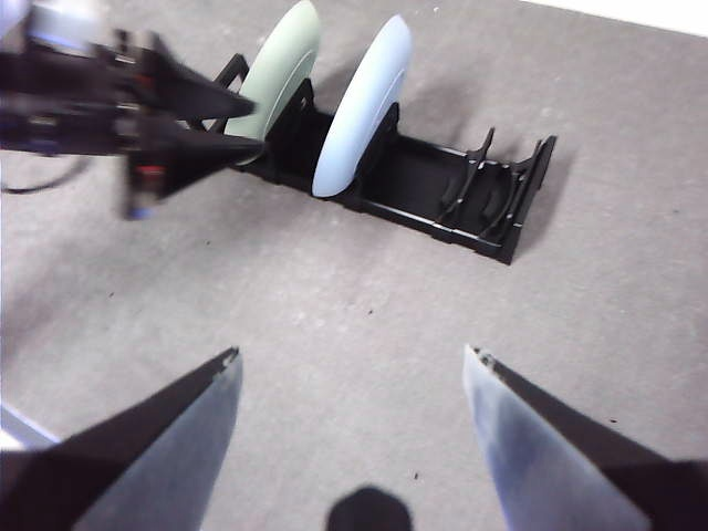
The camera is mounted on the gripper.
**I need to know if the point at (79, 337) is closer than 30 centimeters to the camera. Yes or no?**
No.

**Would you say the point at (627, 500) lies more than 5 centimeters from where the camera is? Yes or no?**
Yes.

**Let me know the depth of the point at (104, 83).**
Approximately 33.6 centimeters.

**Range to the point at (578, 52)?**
It's 66.5 centimeters away.

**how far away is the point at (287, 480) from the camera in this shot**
The camera is 46.5 centimeters from the point at (287, 480).

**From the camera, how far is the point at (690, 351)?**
Roughly 47.6 centimeters from the viewpoint.

